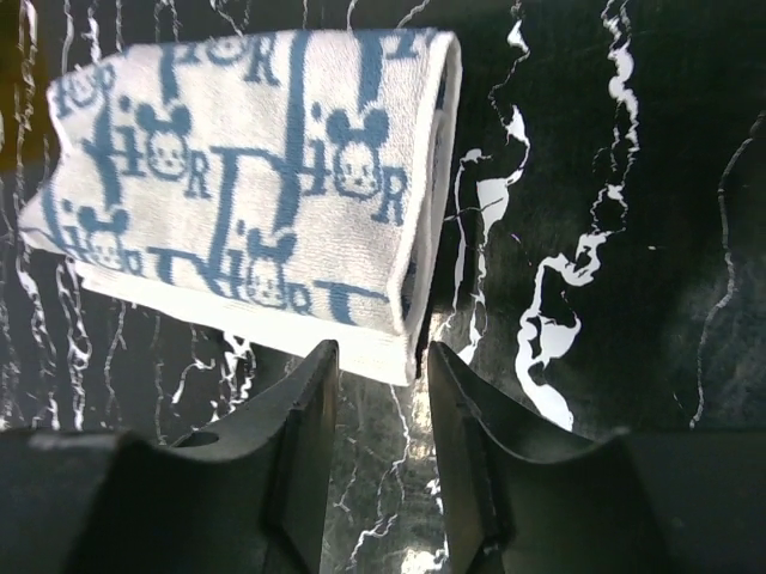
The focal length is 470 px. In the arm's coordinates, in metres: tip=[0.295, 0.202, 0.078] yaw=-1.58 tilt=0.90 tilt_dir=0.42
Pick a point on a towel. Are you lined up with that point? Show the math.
Towel: at (245, 185)
Where the gripper would land, going straight down: (454, 325)
Gap right in the image ≈ -0.092 m
Gap up in the image ≈ 0.064 m
Image right, in the arm's axes = (cos(yaw), sin(yaw)) = (cos(-1.58), sin(-1.58)) = (-0.009, -1.000)
Image up, in the arm's axes = (-sin(yaw), cos(yaw)) = (1.000, -0.009)
Move = gap right × image right + gap up × image up = -0.092 × (-0.009, -1.000) + 0.064 × (1.000, -0.009) = (0.065, 0.091) m
New position = tip + move = (0.295, 0.202) + (0.065, 0.091) = (0.360, 0.293) m
Distance to move = √(0.065² + 0.091²) = 0.112 m
Lined up (within 0.02 m)? 0.112 ≥ 0.02, so no
